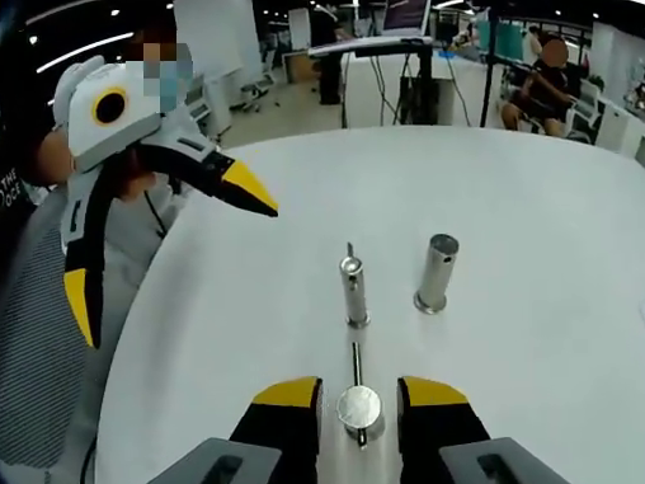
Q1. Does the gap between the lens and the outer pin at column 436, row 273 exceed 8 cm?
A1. Yes.

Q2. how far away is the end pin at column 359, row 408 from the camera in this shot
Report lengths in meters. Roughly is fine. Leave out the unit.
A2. 0.10

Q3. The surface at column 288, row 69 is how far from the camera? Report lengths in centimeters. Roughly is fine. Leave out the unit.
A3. 419

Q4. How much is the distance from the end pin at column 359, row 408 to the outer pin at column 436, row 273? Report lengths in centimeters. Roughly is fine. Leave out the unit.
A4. 10

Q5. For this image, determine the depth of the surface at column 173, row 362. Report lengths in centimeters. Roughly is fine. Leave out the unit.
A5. 19

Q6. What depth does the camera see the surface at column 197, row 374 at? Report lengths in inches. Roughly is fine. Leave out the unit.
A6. 7

